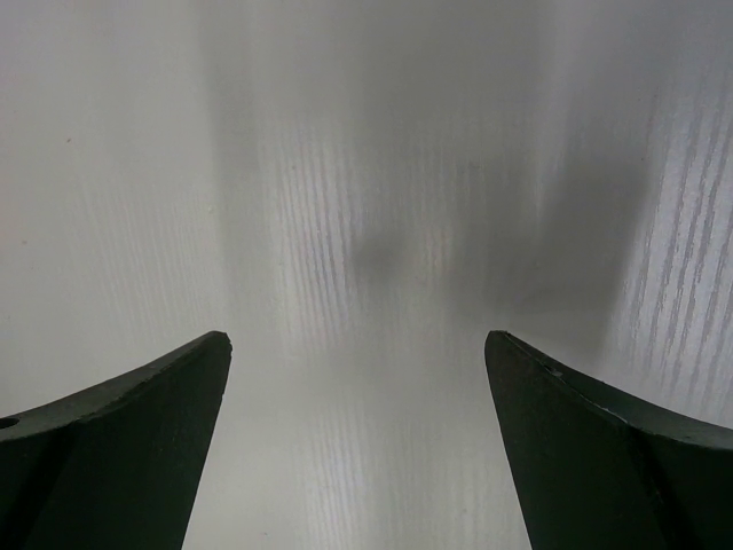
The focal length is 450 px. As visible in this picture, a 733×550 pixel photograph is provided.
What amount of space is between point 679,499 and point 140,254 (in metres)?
0.221

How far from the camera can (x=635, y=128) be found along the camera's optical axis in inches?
4.79

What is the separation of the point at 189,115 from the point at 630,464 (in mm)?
183

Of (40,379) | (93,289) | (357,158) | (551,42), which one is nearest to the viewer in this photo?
(551,42)

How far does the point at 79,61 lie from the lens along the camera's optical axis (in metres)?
0.192

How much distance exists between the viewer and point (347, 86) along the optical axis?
149 mm

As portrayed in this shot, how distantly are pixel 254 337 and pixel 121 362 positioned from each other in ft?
0.332

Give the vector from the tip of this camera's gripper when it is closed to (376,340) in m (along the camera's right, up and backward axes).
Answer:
(0.008, -0.004, -0.029)

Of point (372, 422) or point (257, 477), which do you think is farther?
point (257, 477)

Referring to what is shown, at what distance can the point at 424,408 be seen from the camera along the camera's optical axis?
0.179 meters

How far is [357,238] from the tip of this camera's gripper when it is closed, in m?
0.039

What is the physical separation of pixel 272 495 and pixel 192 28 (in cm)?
22.0

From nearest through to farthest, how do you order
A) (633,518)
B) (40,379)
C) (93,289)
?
(633,518) < (93,289) < (40,379)

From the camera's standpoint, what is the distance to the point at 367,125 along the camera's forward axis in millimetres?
151

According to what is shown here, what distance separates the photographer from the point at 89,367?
0.871 ft

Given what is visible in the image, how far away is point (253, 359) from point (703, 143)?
0.601 ft

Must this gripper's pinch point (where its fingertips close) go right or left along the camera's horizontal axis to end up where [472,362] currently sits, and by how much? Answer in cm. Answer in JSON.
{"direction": "right", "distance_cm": 4.2}

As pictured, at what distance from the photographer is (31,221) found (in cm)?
24.2

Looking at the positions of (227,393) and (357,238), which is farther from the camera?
(227,393)

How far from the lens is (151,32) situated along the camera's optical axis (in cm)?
17.3

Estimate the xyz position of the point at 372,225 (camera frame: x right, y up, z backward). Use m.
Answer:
(0.002, 0.019, -0.162)

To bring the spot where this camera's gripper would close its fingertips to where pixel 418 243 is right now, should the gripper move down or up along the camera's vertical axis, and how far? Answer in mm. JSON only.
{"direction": "up", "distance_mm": 33}

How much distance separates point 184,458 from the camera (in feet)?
0.370

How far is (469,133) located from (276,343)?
0.119 m

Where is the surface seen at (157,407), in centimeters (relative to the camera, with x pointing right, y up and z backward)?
(-4.6, -2.8, -9.8)

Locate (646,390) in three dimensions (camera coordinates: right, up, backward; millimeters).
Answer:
(90, -36, -142)
